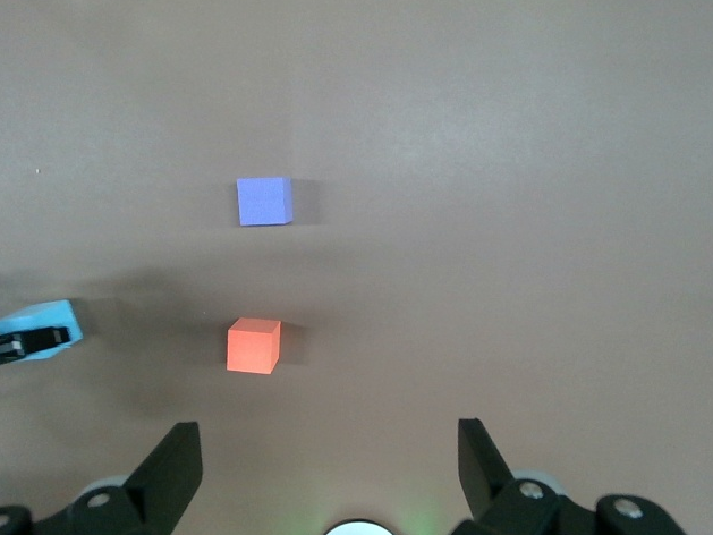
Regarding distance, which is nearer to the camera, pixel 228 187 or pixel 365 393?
pixel 228 187

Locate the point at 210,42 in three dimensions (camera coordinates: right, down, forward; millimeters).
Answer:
(-196, -301, 584)

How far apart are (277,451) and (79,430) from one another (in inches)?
12.83

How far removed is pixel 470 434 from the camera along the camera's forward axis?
14.0cm

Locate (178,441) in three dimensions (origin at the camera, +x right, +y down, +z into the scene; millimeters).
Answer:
(-57, 56, 141)

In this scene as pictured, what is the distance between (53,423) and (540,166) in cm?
85.1

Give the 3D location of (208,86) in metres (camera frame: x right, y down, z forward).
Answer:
(-0.202, -0.247, 0.596)

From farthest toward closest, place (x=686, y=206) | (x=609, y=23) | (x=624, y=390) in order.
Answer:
(x=624, y=390) → (x=686, y=206) → (x=609, y=23)

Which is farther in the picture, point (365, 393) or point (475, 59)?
point (365, 393)

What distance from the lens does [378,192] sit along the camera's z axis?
0.615 meters

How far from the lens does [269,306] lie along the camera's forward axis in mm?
656

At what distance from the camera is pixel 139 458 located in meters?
0.718

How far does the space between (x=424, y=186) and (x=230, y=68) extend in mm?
308

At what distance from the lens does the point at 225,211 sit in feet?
2.065

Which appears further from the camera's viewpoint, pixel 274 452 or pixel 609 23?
pixel 274 452

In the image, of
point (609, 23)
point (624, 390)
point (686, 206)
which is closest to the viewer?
point (609, 23)

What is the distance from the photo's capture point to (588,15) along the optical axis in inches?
21.94

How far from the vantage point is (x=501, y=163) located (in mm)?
600

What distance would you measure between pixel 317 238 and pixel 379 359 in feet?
0.673

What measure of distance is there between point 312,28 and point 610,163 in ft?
1.447

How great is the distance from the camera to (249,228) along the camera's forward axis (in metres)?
0.633

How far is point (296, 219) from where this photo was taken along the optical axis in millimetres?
627

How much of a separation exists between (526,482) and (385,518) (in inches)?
28.17
